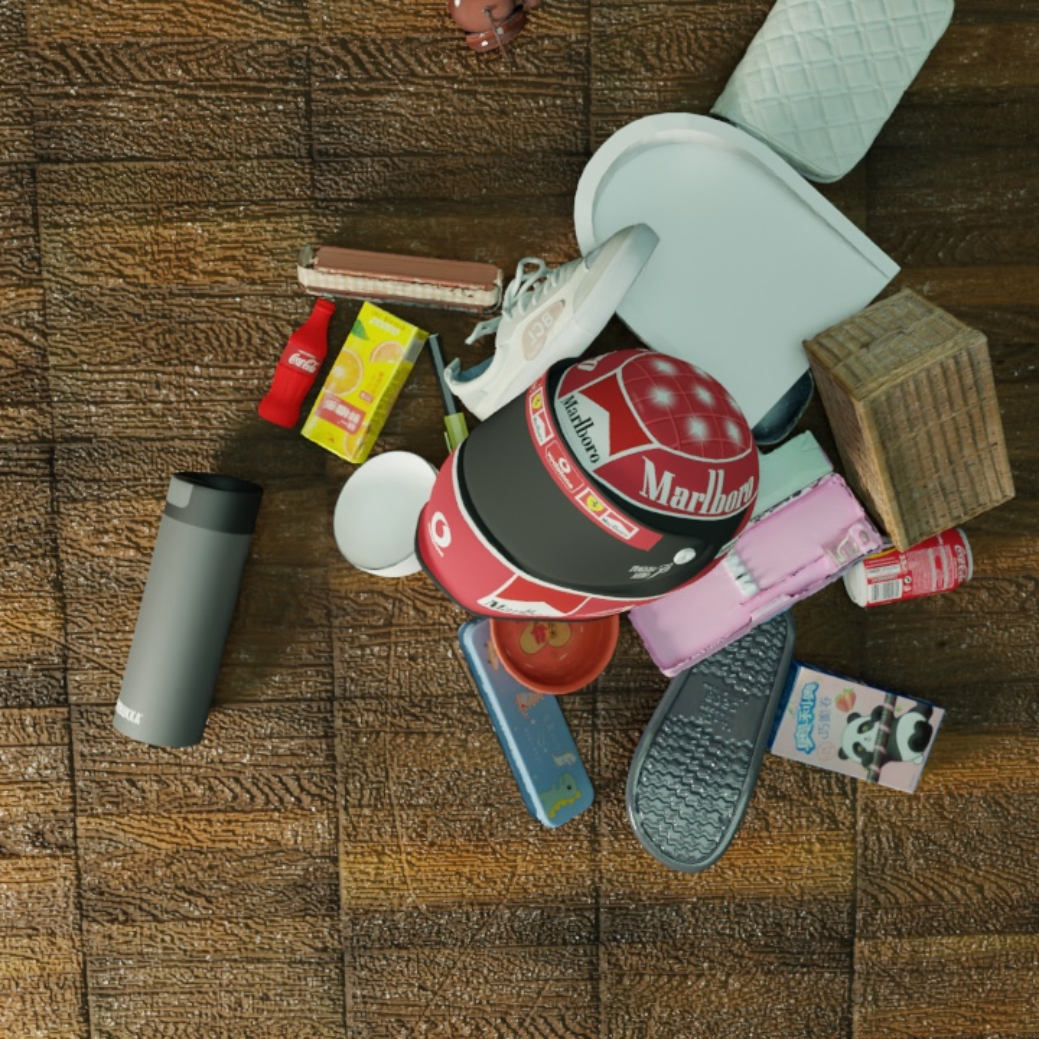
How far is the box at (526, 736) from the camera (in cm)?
123.3
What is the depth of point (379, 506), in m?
1.161
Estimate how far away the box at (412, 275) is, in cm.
119.7
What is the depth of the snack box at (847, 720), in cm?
124.1
